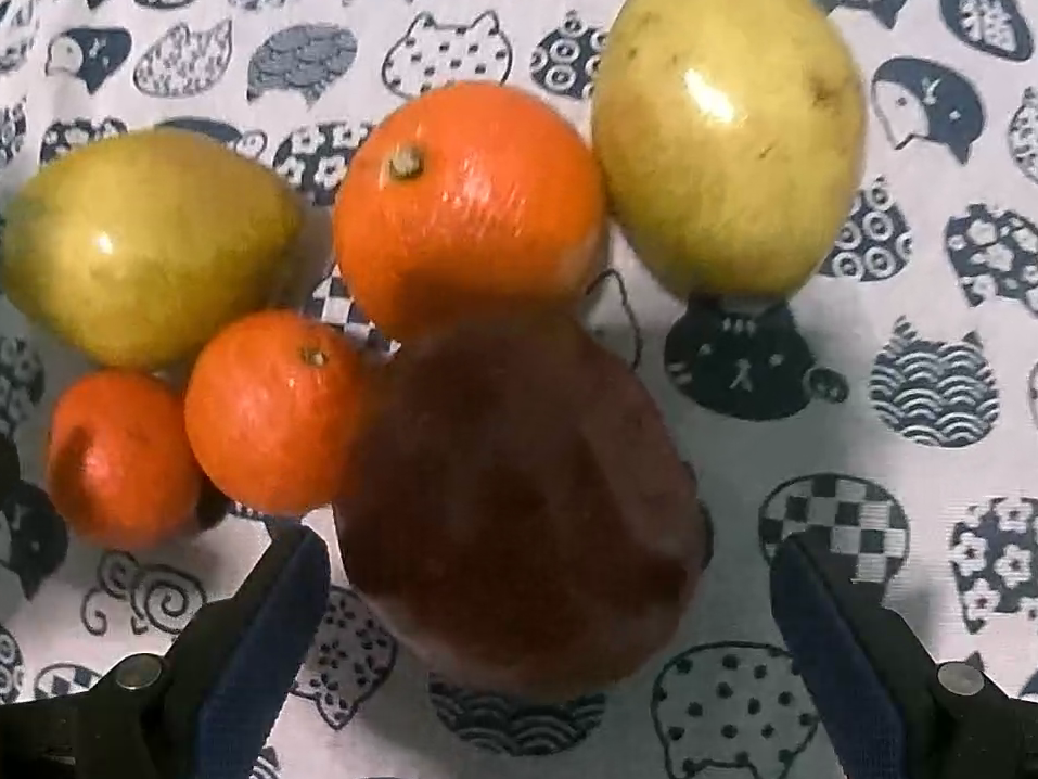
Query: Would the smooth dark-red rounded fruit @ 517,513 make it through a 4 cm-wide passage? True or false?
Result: False.
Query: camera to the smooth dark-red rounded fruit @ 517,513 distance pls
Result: 9.0 cm from the camera.
